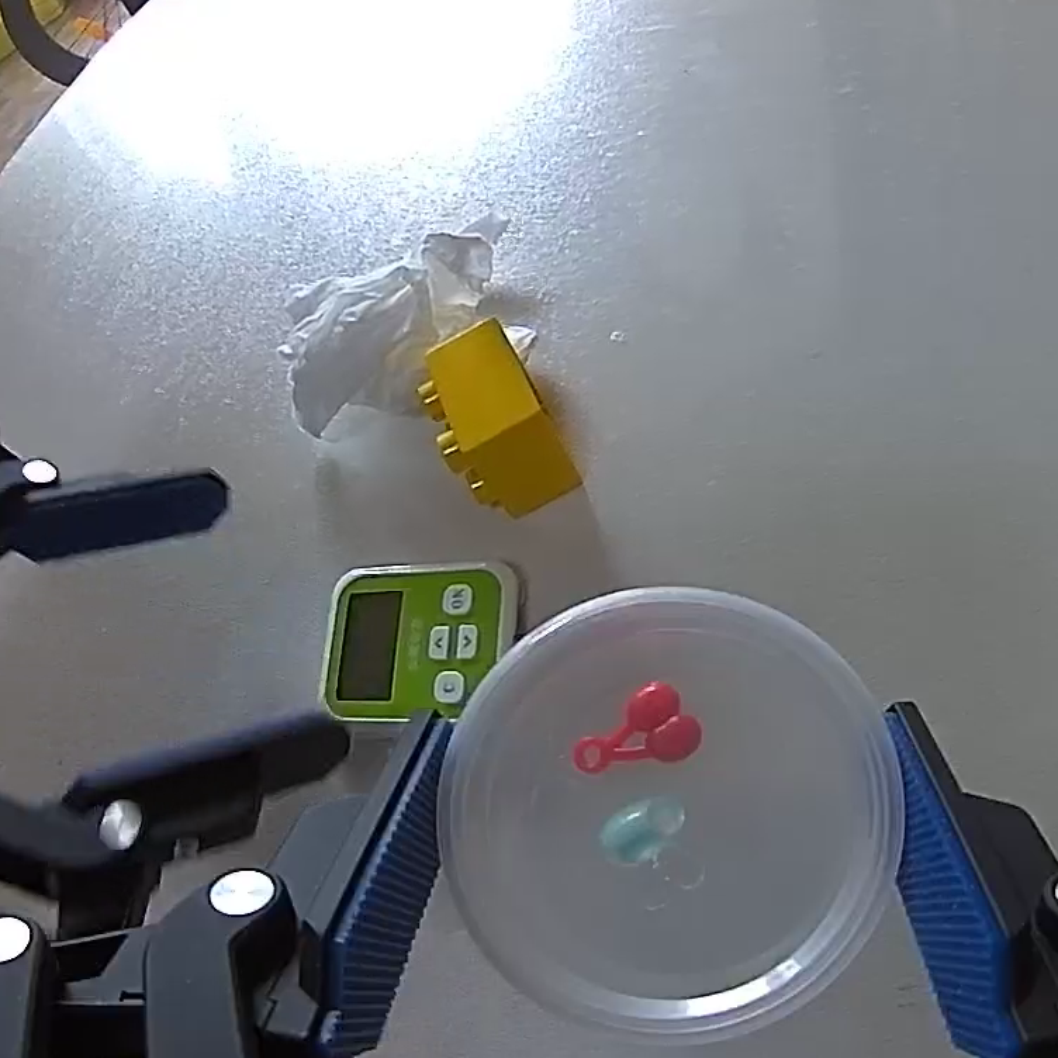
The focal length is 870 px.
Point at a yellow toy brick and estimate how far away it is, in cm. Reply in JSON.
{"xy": [498, 435], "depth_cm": 17.5}
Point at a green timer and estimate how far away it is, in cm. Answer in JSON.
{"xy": [412, 645], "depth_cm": 18.5}
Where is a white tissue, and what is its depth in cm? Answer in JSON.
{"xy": [358, 339], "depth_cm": 19.7}
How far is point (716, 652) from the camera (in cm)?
11.2
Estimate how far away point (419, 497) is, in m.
0.211
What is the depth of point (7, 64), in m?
1.771
